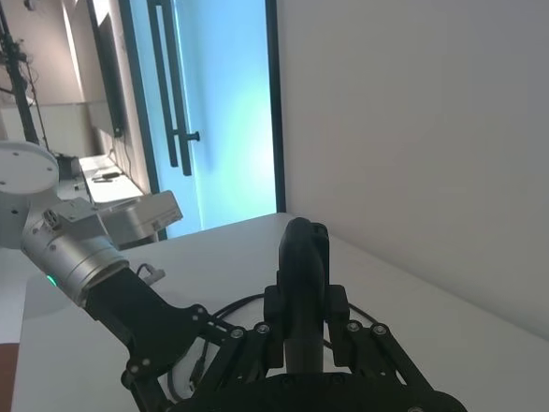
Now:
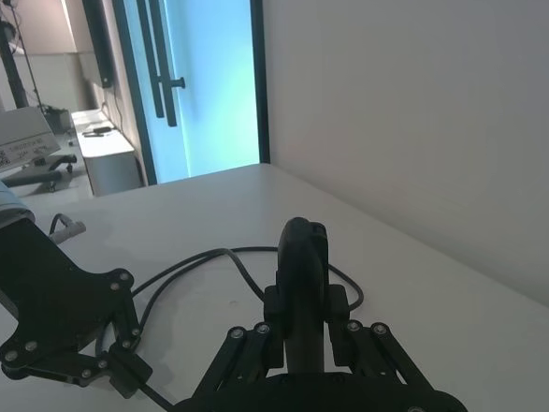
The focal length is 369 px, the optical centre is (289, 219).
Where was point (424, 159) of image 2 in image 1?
[423, 209]
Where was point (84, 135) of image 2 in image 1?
[94, 180]
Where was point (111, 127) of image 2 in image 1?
[119, 173]
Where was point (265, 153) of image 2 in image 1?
[281, 202]
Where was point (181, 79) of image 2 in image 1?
[196, 133]
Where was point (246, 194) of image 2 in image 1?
[268, 239]
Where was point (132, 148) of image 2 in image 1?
[141, 193]
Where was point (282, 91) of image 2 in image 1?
[297, 148]
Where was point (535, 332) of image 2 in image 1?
[523, 351]
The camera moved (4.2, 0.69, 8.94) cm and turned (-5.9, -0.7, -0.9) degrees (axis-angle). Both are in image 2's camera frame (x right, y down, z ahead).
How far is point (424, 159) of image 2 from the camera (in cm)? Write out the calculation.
Same point in image 1: (423, 209)
Lens distortion: small
With the camera's turn undone = (423, 209) rotated by (5.9, 0.7, 0.9) degrees = (430, 173)
Shift in y = 173 - 159 = 14 px
Pixels from centre = 173 - 219 = -46 px
Depth = (focal length × move down - pixels from centre × move ahead) / shift = (369 × 0.69 - (-46) × 8.94) / 14 = (254.61 - (-411.24)) / 14 = 665.85 / 14 = 47.6 cm
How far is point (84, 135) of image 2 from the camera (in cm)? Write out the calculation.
Same point in image 1: (94, 180)
Lens distortion: small
With the camera's turn undone = (94, 180) rotated by (5.9, 0.7, 0.9) degrees = (97, 138)
Shift in x = 97 - 84 = 13 px
Pixels from centre = 97 - 289 = -192 px
Depth = (focal length × move right - pixels from centre × move ahead) / shift = (369 × 4.2 - (-192) × 8.94) / 13 = (1549.8 - (-1716.48)) / 13 = 3266.28 / 13 = 251.3 cm
